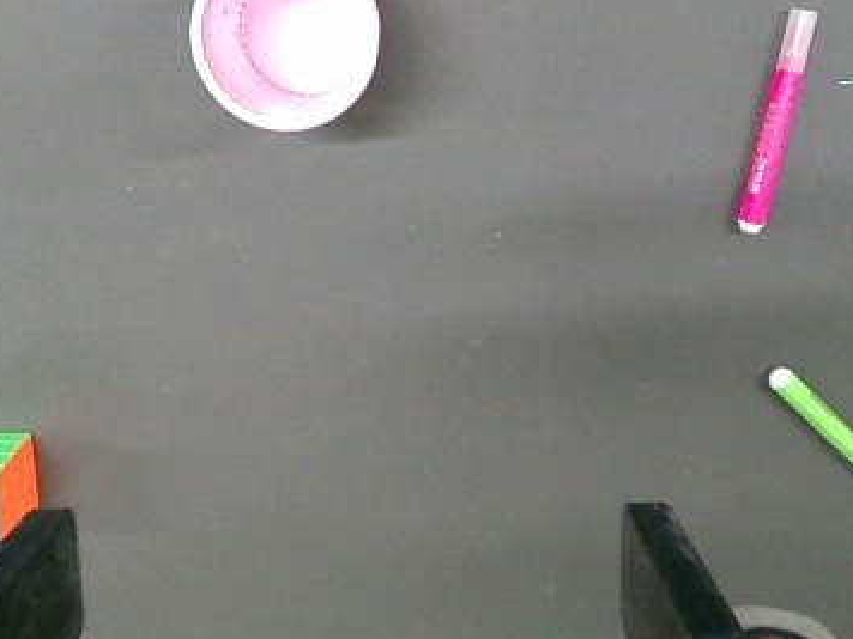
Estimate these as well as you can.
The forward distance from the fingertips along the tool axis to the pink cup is 38.3 cm.
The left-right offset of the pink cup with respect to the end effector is 6.3 cm to the left.
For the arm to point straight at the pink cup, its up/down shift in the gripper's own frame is 14.4 cm up.
